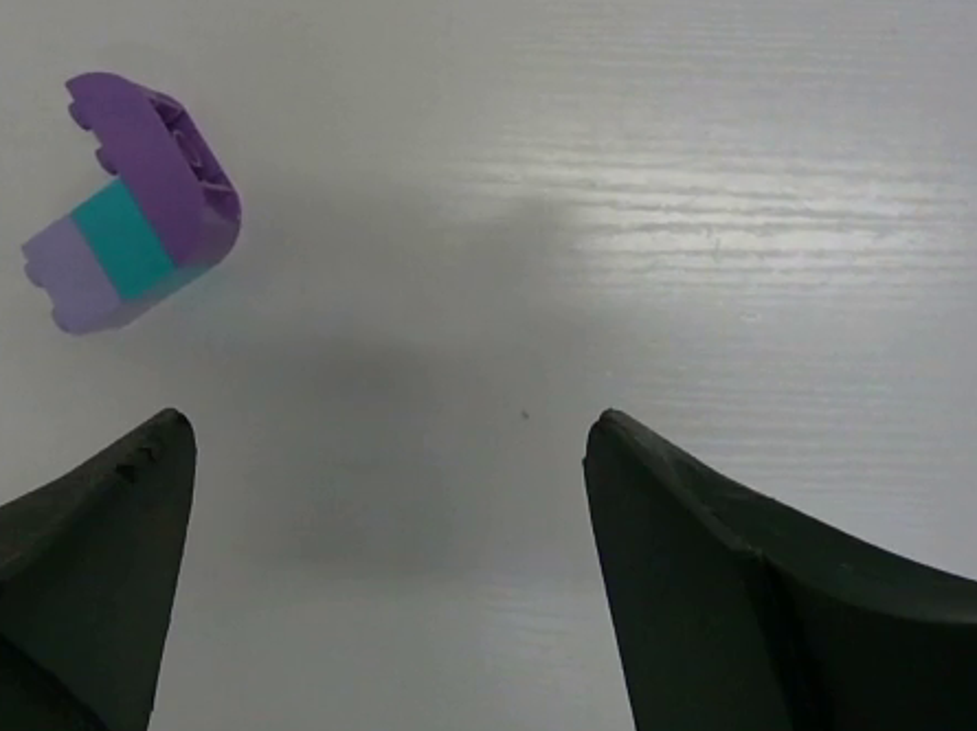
| the teal brick est. width | 0.7 inches. |
| the teal brick major axis length | 1.3 inches. |
| distance from camera to the teal brick | 9.8 inches. |
